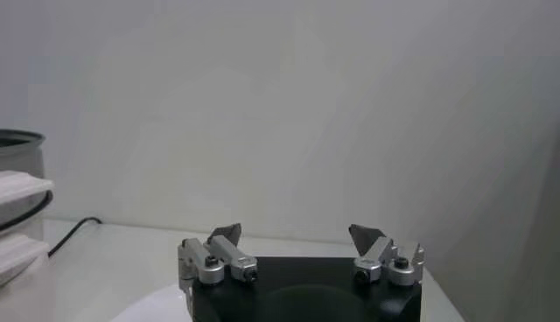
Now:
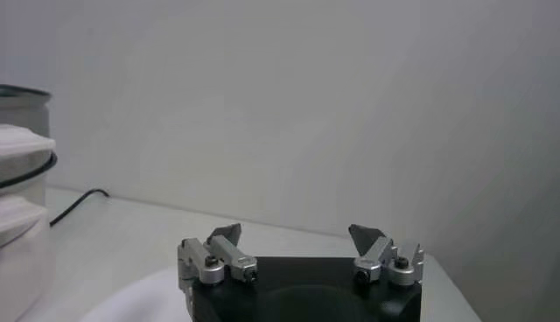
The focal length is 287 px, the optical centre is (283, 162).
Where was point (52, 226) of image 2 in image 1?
[50, 257]
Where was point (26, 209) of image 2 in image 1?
[28, 246]
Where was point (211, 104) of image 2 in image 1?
[195, 128]
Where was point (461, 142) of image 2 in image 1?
[430, 145]
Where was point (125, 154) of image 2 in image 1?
[116, 181]
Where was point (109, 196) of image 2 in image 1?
[103, 223]
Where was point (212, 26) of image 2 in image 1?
[190, 55]
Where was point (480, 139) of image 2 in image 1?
[447, 141]
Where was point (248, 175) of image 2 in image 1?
[235, 192]
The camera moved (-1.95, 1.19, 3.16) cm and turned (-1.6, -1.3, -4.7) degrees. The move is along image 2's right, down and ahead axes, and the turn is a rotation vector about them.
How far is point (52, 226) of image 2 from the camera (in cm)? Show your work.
In image 1: (50, 257)
Lens distortion: small
Without the rotation = (50, 257) rotated by (1.6, 1.3, 4.7) degrees = (56, 228)
Parallax in x = 56 - 52 = 4 px, too small to triangulate
Depth by eye ~ 46.9 cm
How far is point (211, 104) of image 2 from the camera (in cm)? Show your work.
In image 1: (195, 128)
Lens distortion: small
Without the rotation = (195, 128) rotated by (1.6, 1.3, 4.7) degrees = (205, 113)
Parallax in y = 113 - 104 = 9 px, too small to triangulate
Depth by eye ~ 53.8 cm
